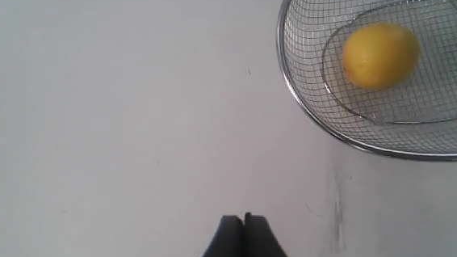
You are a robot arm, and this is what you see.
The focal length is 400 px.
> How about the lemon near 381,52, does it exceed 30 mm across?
Yep.
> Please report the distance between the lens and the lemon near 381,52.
About 0.326 m.
